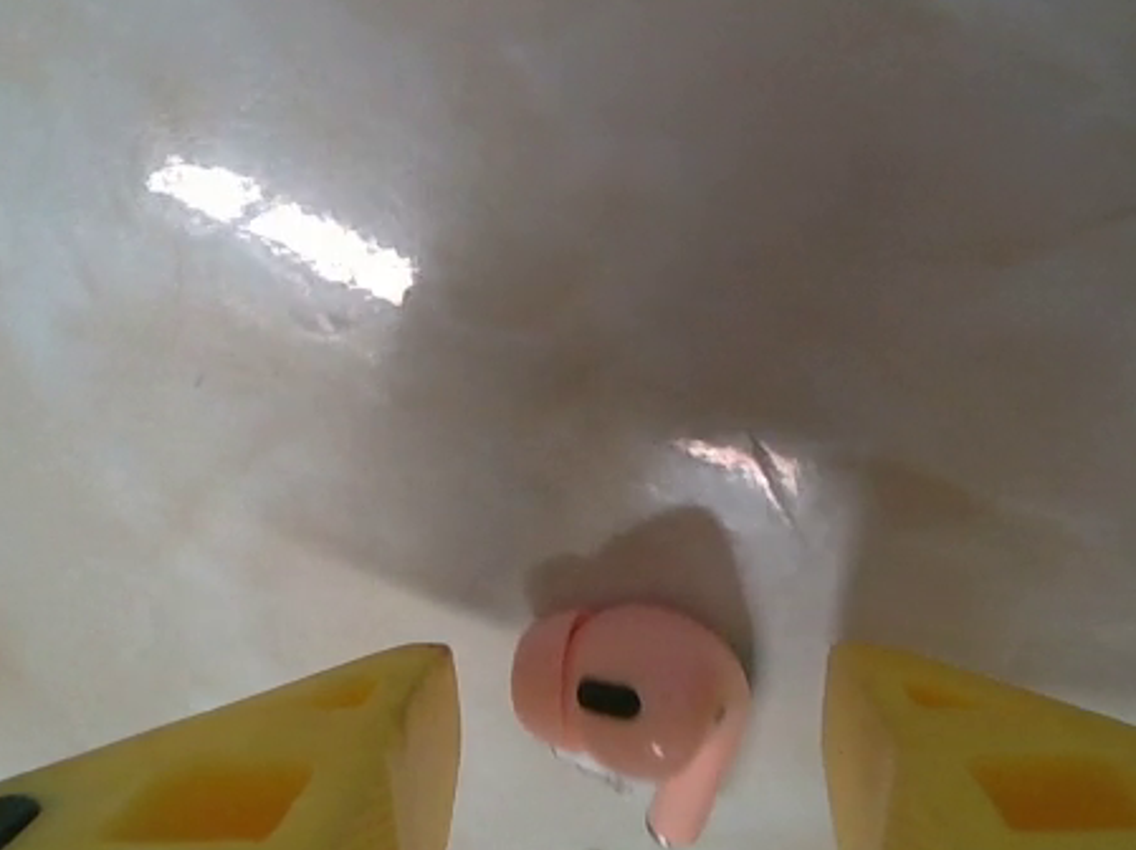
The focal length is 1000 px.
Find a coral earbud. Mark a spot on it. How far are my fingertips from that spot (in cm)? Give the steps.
Where the fingertips would meet: pixel (642, 692), depth ≈ 9.3 cm
Coral earbud: pixel (638, 686), depth ≈ 8.7 cm
Forward = object depth − fingertip depth = 8.7 − 9.3 = -0.6 cm
Right of the fingertips ≈ 0.0 cm
Down from the fingertips ≈ -0.3 cm
Distance = √(forward² + right² + down²) = √((-0.6)² + 0.0² + (-0.3)²) = 0.7 cm
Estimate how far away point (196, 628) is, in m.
0.109
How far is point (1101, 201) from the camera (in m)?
0.074
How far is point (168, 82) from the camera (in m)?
0.081
